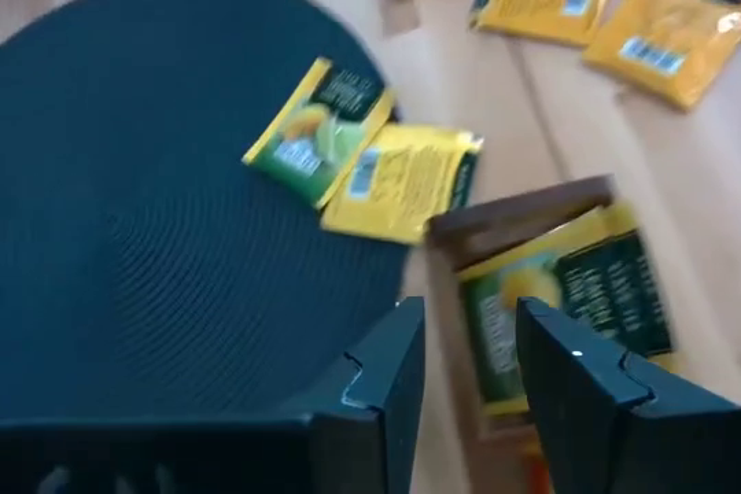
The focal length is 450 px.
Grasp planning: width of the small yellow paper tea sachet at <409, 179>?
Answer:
2.5 inches
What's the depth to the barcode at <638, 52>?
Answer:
9.3 inches
